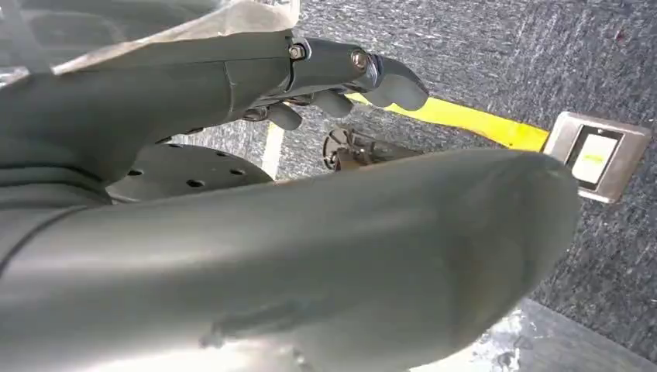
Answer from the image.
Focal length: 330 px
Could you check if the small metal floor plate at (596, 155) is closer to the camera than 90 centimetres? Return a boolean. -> true
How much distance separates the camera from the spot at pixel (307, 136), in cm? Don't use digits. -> seventy centimetres
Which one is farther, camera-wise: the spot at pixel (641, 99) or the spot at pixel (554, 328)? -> the spot at pixel (554, 328)
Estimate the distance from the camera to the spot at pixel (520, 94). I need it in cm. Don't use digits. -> fifty centimetres
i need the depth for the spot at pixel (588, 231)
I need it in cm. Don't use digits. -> fifty centimetres
